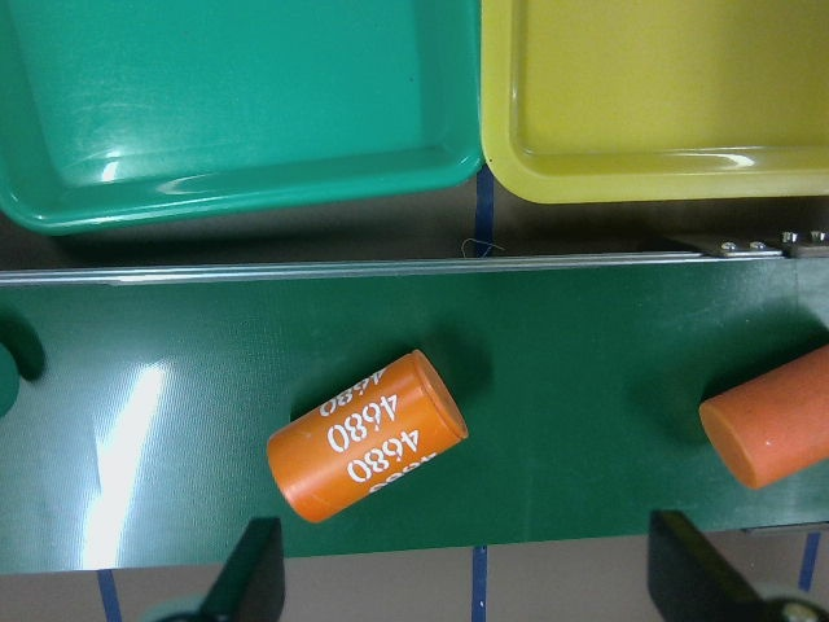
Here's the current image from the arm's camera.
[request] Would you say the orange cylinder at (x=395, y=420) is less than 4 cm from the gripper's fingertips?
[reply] No
